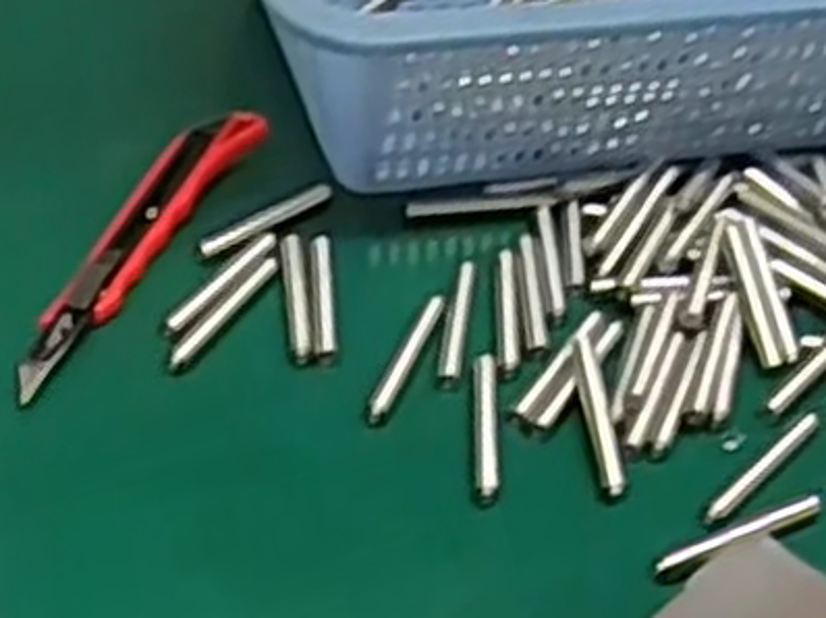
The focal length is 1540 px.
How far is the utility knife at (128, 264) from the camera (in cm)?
52.1
